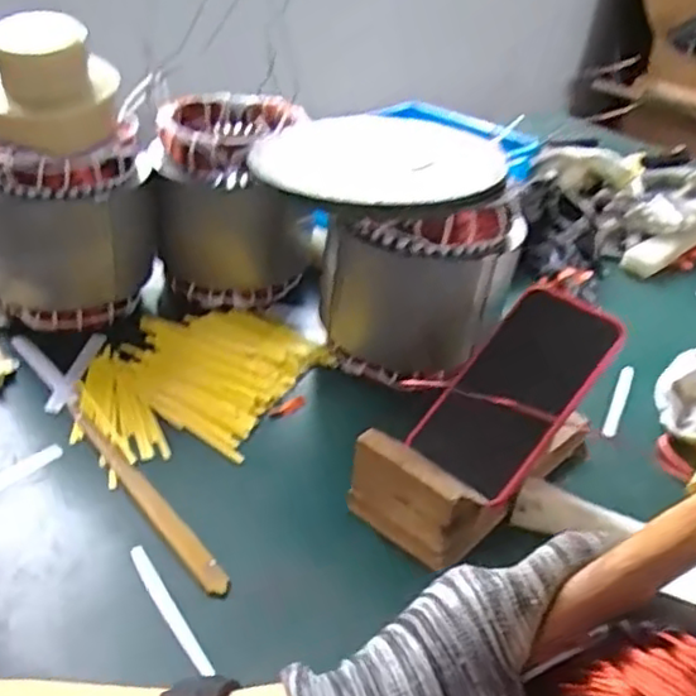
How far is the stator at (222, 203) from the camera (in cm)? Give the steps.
Endpoints: (229, 93), (229, 309)
Real size ≈ 20.8 cm
Size in pixels = 309 - 93 = 216 px
Focal length ≈ 780 px
Depth = focal length · real size / size in pixels = 780 · 20.8 / 216 = 75.1 cm
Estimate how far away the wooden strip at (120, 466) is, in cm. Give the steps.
Endpoints: (23, 336), (211, 597)
Real size ≈ 24.2 cm
Size in pixels = √((211 - 23)² + (597 - 336)²) = 322 px
Depth = focal length · real size / size in pixels = 780 · 24.2 / 322 = 58.6 cm
